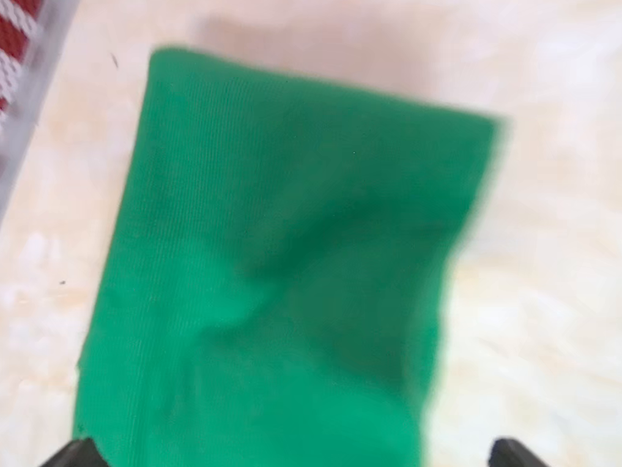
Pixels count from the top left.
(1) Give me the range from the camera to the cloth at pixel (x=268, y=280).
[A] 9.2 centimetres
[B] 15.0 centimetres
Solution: [B]
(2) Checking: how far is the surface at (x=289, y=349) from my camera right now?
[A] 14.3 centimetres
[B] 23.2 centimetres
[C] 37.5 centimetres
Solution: [A]
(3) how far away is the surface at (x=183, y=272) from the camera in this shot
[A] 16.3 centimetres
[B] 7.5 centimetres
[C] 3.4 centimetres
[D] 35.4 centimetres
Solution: [A]
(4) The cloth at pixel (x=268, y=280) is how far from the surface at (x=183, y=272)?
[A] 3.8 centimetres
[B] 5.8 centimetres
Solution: [A]
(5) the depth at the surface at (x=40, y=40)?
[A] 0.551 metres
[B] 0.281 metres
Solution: [B]
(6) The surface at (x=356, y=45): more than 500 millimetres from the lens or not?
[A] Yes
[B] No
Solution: [B]
